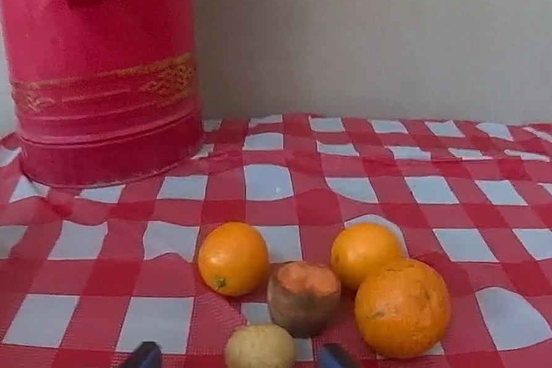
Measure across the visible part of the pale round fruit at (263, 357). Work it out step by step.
Physical span ≈ 2.4 cm
Edge pixels: (224, 357), (295, 357)
Span in pixels = 295 - 224 = 71 px
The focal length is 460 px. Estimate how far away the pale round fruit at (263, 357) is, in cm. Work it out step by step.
Depth = focal length · physical span / span in pixels = 460 · 2.4 / 71 = 15.5 cm
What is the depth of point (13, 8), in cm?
24.3
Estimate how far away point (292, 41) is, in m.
0.385
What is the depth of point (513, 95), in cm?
39.9
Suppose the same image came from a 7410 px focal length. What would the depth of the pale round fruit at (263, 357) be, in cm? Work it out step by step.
Depth = focal length · physical span / span in pixels = 7410 · 2.4 / 71 = 250.5 cm
